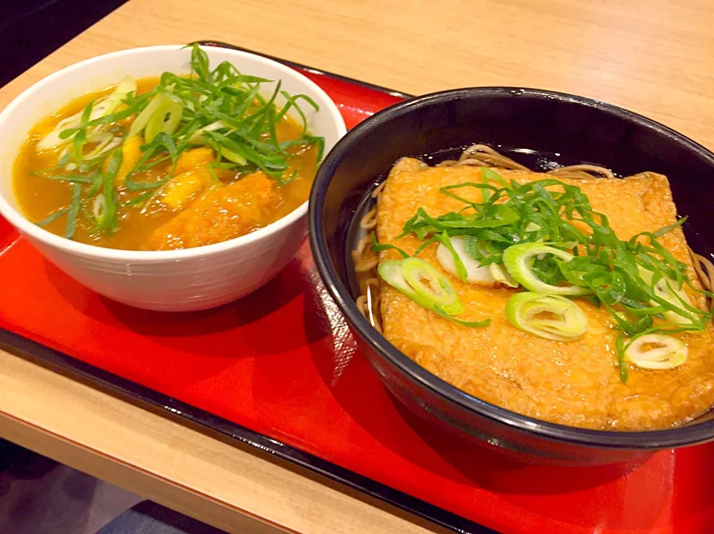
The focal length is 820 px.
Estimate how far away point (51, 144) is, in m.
0.303
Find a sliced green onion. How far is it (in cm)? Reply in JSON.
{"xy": [423, 293], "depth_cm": 25.9}
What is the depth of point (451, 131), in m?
0.311
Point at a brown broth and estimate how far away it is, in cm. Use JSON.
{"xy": [138, 218], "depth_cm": 28.1}
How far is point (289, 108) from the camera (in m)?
0.321
